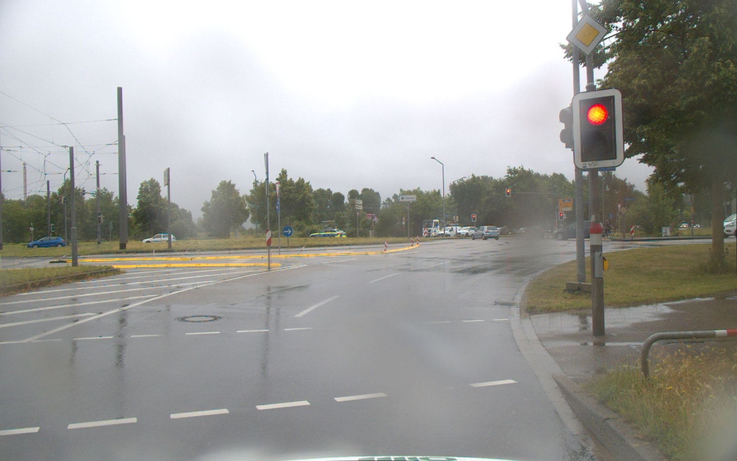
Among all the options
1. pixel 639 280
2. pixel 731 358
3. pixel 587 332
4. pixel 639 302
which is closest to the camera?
pixel 731 358

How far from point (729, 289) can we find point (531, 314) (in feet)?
16.9

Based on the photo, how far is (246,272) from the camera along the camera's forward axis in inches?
743

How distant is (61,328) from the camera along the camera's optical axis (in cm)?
888

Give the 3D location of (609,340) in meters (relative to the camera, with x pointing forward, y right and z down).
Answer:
(8.13, 3.09, 1.42)

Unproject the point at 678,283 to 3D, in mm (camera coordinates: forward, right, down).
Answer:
(14763, 7248, 1283)

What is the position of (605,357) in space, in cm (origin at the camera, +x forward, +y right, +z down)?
(711, 266, 143)

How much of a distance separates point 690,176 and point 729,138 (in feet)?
20.3

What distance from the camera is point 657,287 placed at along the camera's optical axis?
46.1 feet

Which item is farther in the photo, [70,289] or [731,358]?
[70,289]

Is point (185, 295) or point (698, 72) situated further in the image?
point (698, 72)

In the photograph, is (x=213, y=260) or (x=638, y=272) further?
(x=213, y=260)

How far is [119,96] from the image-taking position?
34.4 m

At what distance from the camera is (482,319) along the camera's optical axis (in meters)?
10.2

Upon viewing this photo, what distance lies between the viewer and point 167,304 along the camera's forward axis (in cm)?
1211

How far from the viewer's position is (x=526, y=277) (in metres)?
17.3

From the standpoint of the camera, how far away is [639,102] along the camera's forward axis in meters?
15.5

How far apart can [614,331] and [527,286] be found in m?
5.52

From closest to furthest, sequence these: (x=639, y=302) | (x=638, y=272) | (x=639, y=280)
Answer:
(x=639, y=302), (x=639, y=280), (x=638, y=272)

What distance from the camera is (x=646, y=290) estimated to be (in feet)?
43.0

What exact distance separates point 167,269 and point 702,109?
16361 millimetres

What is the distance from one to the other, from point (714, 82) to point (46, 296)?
1549 cm

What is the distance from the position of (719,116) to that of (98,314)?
15236mm
